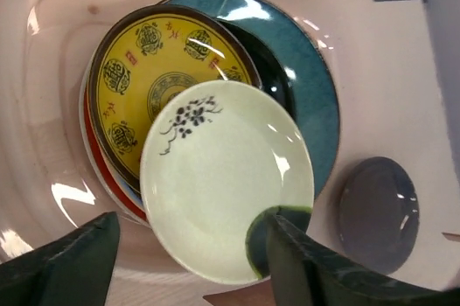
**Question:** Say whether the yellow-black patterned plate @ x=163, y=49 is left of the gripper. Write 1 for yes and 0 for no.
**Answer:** 1

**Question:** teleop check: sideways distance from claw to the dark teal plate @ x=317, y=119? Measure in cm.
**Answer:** Approximately 11.0 cm right.

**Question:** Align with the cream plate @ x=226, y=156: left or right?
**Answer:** My answer: right.

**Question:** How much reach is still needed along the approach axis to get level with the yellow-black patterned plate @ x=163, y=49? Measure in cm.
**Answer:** 15.4 cm ahead.

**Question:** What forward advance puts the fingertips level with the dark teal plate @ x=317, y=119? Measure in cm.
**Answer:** Looks like 16.4 cm.

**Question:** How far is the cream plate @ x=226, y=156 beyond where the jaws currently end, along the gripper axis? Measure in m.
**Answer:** That'd be 0.100 m.

